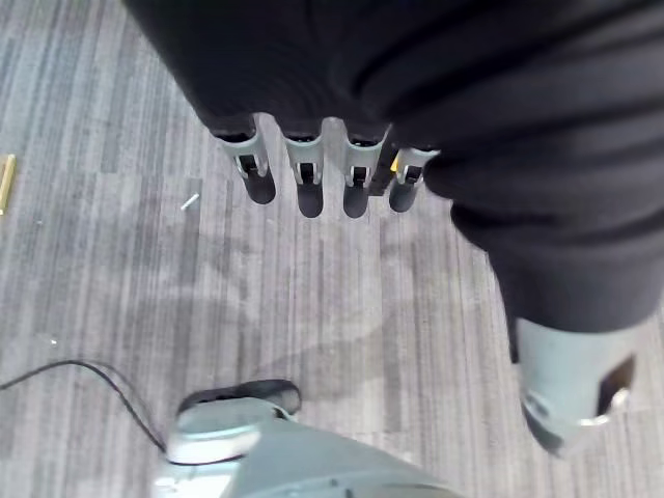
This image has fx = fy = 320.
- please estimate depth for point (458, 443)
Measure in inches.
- Somewhere near 21.8 inches.
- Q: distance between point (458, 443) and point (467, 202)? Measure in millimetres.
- 604 millimetres
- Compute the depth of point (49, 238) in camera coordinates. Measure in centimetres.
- 56.0 centimetres or so.
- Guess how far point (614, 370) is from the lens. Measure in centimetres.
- Roughly 7.1 centimetres from the viewpoint.
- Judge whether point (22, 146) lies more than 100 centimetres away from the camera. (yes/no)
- No.
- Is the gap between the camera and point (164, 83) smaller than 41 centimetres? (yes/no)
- No.
